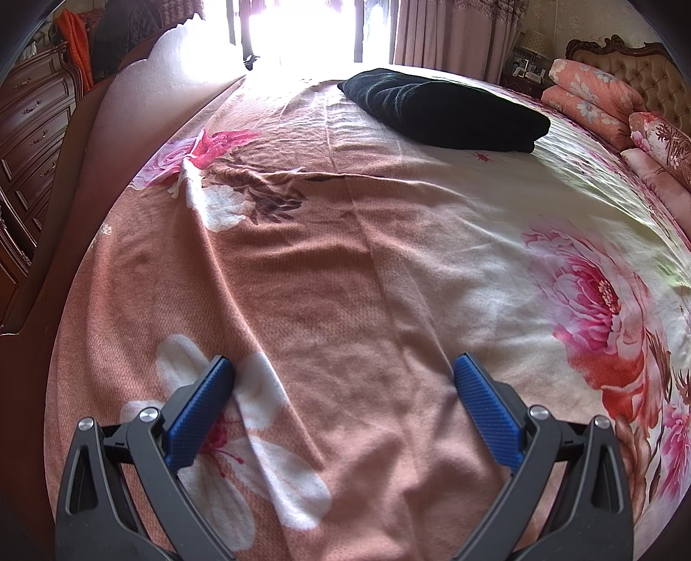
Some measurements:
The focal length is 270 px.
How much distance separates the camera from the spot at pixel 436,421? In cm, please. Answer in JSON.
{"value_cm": 9.2}

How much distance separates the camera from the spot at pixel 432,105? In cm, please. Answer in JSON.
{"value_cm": 21.1}

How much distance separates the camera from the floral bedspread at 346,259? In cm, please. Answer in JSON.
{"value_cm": 14.3}

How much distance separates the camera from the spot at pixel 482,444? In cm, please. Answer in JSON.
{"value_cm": 8.3}

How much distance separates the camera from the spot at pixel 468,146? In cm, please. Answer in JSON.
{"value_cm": 24.7}

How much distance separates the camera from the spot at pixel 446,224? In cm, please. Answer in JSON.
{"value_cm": 16.2}

